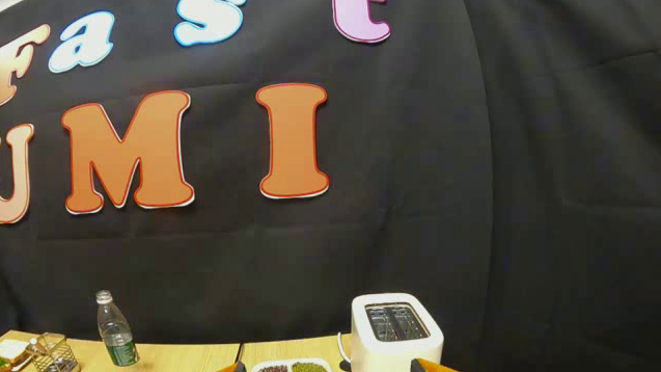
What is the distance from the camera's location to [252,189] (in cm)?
75.1

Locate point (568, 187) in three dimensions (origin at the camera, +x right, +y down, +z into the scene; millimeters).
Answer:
(566, -15, 645)

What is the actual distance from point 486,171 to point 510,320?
1.549 ft

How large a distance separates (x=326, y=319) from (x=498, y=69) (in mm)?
925

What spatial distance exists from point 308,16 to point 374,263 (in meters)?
0.75

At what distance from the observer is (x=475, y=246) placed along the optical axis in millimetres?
842

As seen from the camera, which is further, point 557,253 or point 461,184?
point 461,184

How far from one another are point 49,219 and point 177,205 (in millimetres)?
384

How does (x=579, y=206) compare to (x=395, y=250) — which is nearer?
(x=579, y=206)

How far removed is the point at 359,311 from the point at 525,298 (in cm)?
53.0

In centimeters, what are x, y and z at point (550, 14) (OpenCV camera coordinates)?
(59.9, -56.1, 63.7)

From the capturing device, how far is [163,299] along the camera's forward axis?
0.71 metres

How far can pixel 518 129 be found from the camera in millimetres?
780

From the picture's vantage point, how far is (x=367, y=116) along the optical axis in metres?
0.80

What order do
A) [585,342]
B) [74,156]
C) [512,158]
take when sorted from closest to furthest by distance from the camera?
[585,342] < [74,156] < [512,158]

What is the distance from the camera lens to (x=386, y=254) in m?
0.81

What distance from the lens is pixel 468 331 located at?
2.766ft

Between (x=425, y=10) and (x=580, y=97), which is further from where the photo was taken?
(x=425, y=10)

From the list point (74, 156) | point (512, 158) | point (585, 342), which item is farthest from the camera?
point (512, 158)

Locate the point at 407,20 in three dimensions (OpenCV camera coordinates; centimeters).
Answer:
(21.9, -54.4, 82.4)

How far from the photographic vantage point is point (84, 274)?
660 millimetres

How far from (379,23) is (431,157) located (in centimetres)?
44.4

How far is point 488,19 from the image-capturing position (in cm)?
82.8
